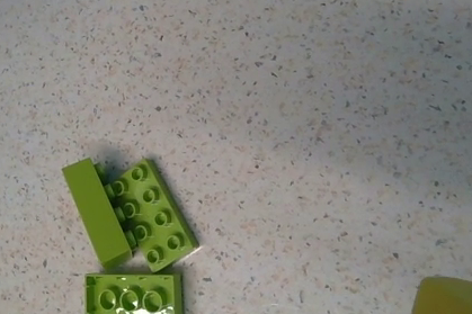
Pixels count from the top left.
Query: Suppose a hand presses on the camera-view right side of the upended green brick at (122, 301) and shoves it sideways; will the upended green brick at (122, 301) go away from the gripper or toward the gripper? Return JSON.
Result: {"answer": "away from the gripper"}
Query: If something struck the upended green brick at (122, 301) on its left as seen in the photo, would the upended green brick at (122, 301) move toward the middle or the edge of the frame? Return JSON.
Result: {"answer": "the middle"}
